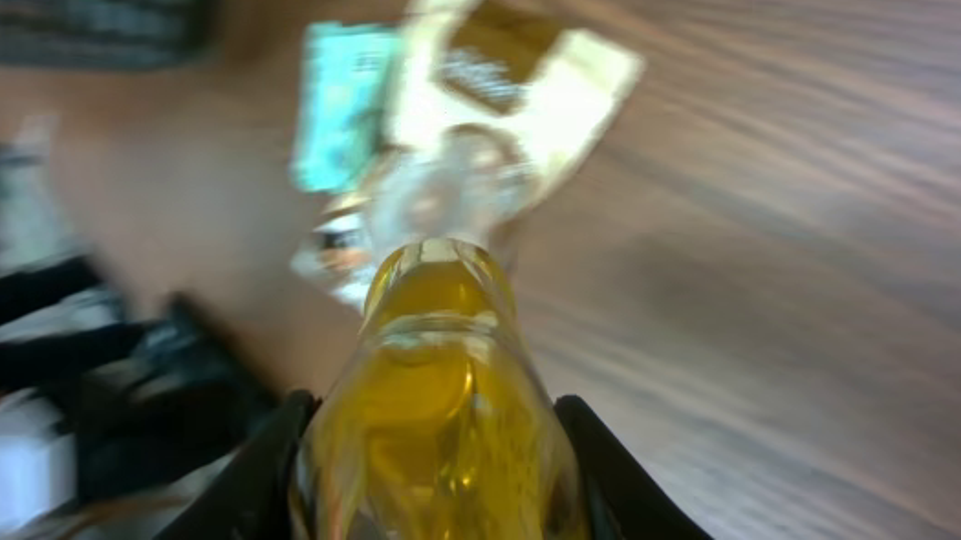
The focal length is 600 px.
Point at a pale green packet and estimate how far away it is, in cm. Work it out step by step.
Position in the image: (352, 54)
Opposite edges: (335, 192), (354, 27)
Apparent size = sqrt((354 - 335)^2 + (192 - 27)^2) = 166 px
True size: about 11.4 cm
Depth = focal length * true size / apparent size = 600 * 11.4 / 166 = 41.2 cm
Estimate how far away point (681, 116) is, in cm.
30.6
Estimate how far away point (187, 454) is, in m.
0.441
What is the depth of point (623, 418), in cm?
32.7
